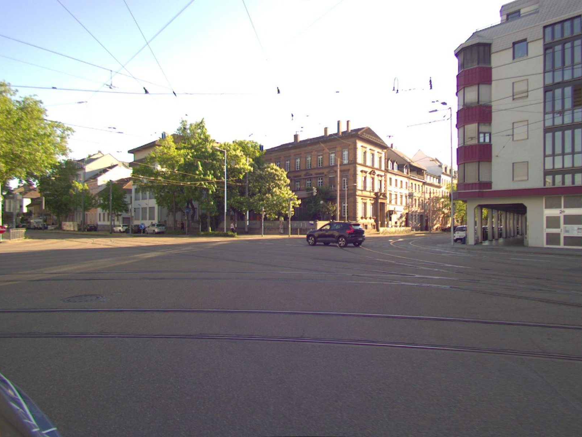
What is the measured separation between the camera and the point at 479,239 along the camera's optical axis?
95.3 ft

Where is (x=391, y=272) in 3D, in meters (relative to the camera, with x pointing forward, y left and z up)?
(10.71, -3.00, -1.55)

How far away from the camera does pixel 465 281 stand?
8791 millimetres

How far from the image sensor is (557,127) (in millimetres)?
22852

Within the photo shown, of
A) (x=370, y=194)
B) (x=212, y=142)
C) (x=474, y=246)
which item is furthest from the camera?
(x=370, y=194)

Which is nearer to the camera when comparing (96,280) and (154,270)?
(96,280)

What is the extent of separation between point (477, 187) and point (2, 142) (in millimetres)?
50184

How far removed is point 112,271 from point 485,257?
565 inches

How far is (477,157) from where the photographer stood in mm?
25666

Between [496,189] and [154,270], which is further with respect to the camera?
[496,189]

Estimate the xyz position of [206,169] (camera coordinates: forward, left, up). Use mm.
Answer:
(45225, 10390, 5884)

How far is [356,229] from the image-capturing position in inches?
889

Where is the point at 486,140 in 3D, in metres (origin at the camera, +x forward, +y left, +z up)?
(25.72, -14.17, 5.50)

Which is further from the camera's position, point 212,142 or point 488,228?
point 212,142

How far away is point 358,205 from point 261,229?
1772 cm

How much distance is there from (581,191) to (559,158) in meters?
4.18

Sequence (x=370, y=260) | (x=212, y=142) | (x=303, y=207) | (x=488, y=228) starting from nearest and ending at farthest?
(x=370, y=260) → (x=488, y=228) → (x=212, y=142) → (x=303, y=207)

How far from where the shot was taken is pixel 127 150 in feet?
237

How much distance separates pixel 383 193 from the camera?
63868mm

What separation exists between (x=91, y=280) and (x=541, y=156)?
26473 mm

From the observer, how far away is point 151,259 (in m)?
14.6

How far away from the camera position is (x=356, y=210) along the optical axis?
57.1 metres

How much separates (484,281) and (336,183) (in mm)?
51666
